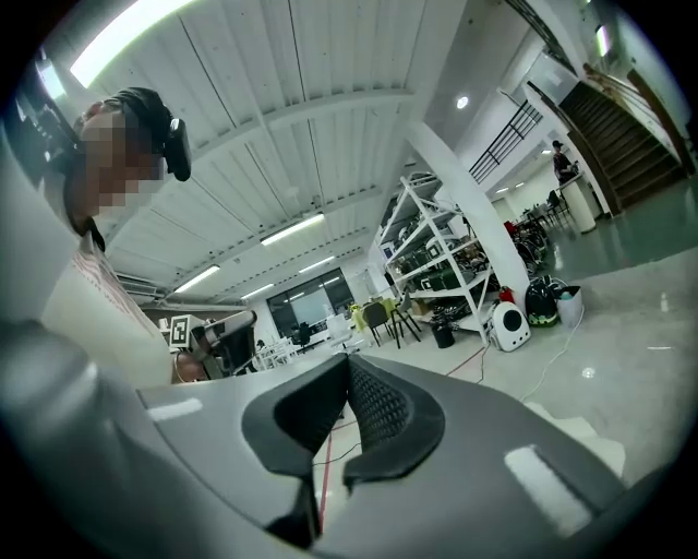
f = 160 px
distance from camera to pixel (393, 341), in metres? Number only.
2.89
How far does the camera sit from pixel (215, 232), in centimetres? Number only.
223
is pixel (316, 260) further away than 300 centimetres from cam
yes
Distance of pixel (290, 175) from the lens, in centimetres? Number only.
201
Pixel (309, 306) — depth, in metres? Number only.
4.27
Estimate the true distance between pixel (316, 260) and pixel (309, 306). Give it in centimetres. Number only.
124
